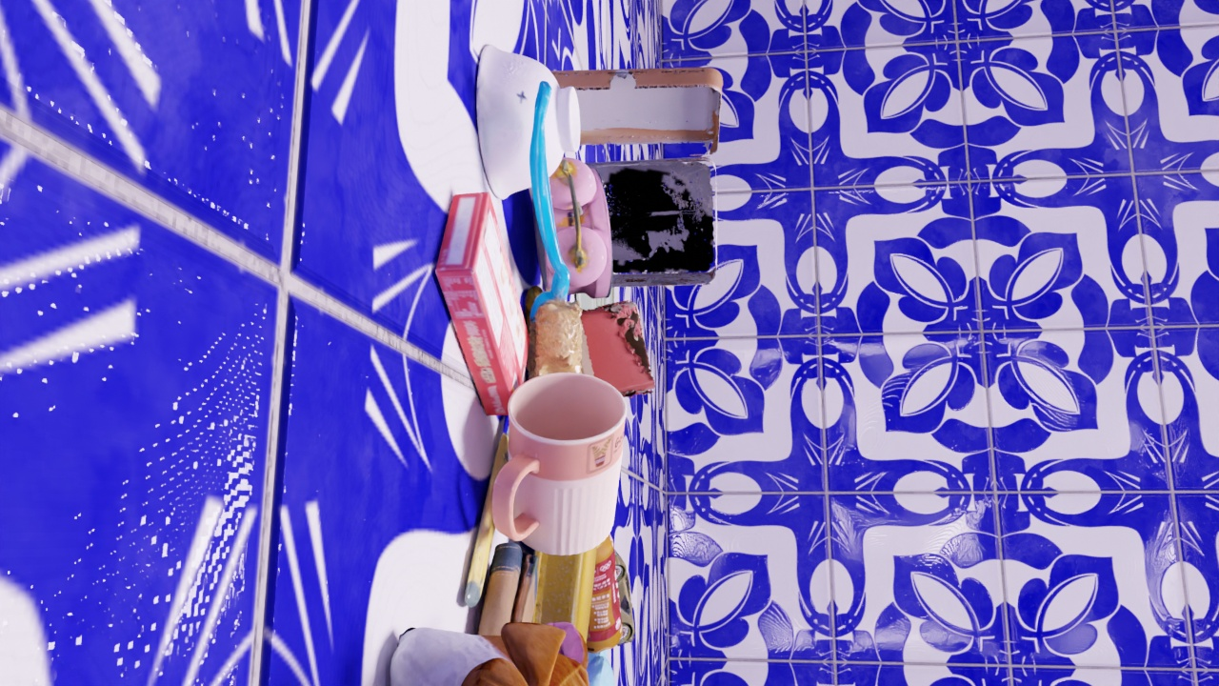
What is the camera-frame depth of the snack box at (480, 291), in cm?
60.5
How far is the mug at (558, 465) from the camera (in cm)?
61.8
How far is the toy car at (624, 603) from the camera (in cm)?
103.0
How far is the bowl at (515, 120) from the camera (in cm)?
68.6
